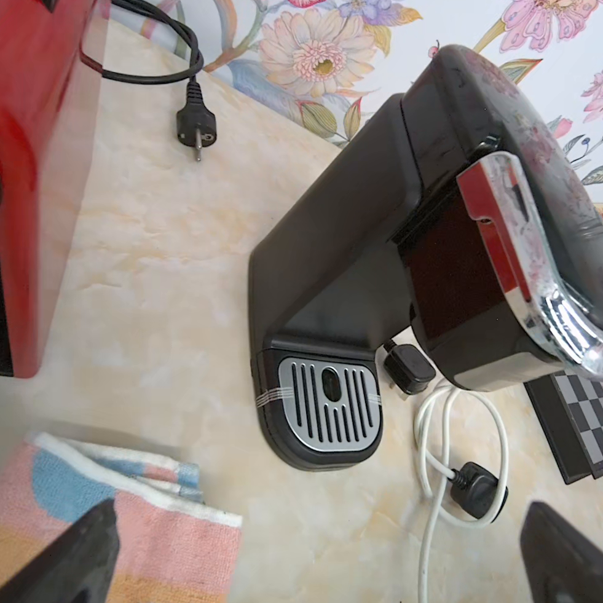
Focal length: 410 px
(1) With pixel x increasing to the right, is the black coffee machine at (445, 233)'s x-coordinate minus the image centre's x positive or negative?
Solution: positive
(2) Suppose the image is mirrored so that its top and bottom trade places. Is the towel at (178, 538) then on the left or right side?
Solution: left
